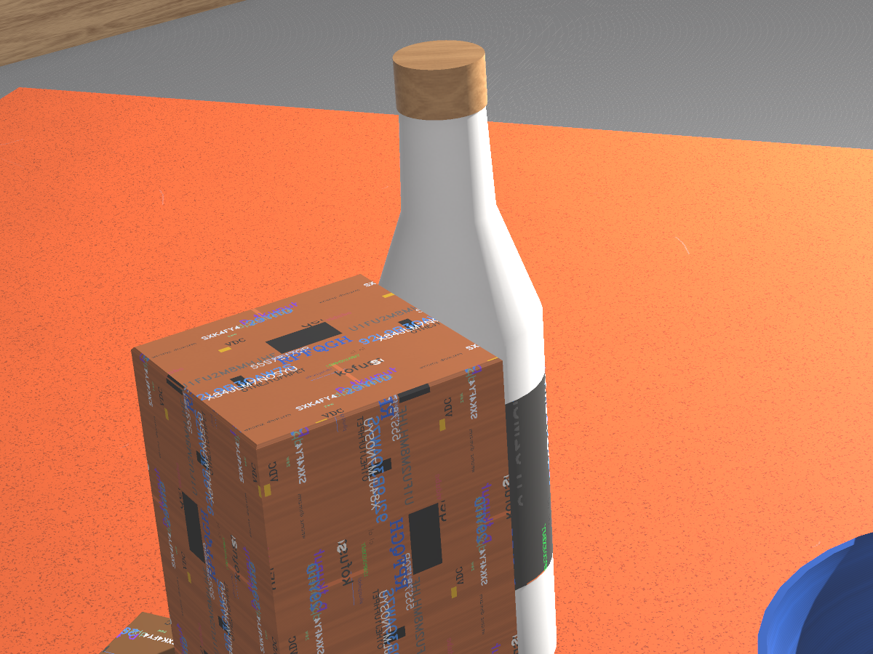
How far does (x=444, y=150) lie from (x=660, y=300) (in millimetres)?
378

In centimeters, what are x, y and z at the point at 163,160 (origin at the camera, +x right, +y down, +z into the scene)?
(-16.8, -10.2, 122.4)

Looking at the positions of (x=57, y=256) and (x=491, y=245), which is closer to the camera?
(x=491, y=245)

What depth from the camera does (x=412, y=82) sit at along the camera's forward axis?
0.64 m

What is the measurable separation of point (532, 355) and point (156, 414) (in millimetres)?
180

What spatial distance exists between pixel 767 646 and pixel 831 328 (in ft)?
1.12

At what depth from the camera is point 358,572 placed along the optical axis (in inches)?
20.21

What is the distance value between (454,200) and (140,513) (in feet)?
0.87

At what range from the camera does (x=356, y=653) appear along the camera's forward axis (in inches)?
20.58

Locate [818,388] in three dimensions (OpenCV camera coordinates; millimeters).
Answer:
(174, 28, 910)

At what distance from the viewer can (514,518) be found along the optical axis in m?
0.69

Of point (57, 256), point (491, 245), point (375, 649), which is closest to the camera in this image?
point (375, 649)

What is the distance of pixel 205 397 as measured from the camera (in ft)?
1.66

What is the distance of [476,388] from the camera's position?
0.51m

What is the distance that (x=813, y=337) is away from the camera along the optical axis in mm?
956

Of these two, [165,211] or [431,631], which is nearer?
[431,631]

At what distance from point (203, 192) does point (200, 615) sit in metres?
0.65

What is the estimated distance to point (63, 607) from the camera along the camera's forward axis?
0.79m

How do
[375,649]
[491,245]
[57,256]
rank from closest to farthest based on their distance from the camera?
[375,649] < [491,245] < [57,256]

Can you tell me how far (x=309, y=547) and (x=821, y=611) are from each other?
9.99 inches

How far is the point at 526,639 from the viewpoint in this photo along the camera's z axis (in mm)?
718

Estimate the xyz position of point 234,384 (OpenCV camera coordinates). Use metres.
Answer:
(-0.052, 0.015, 0.511)

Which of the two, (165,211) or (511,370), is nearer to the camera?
(511,370)
